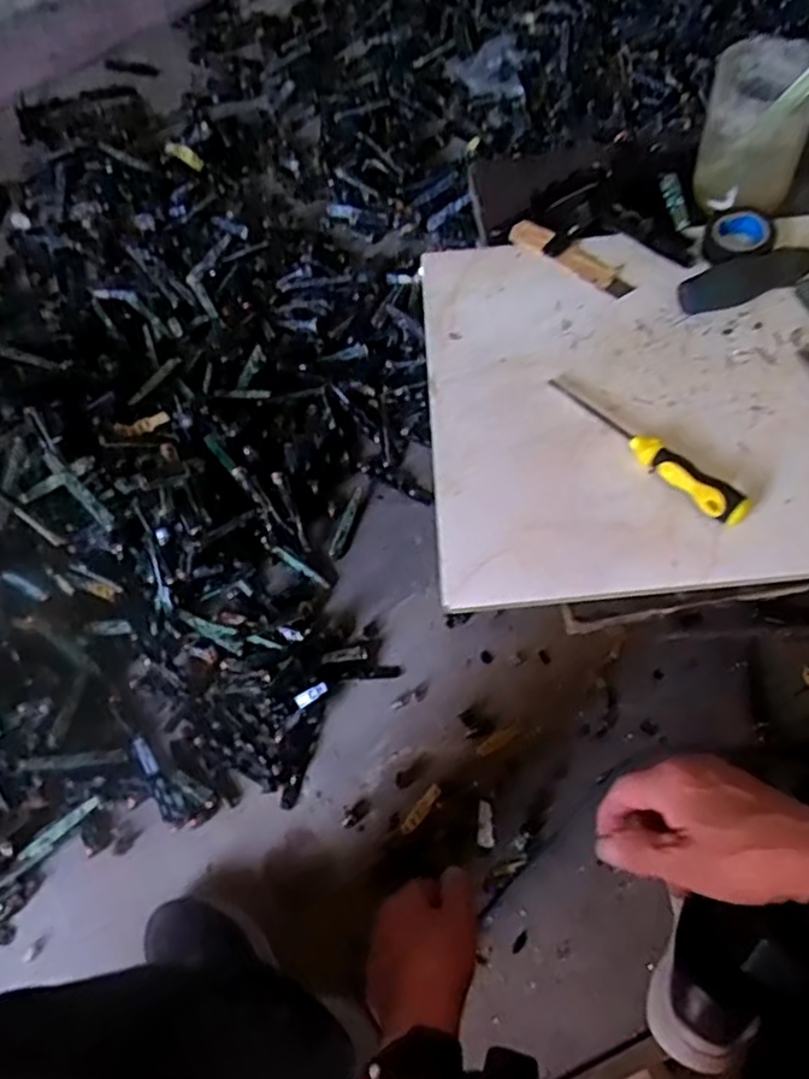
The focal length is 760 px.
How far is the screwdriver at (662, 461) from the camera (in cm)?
51.8
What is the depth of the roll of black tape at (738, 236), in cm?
59.1
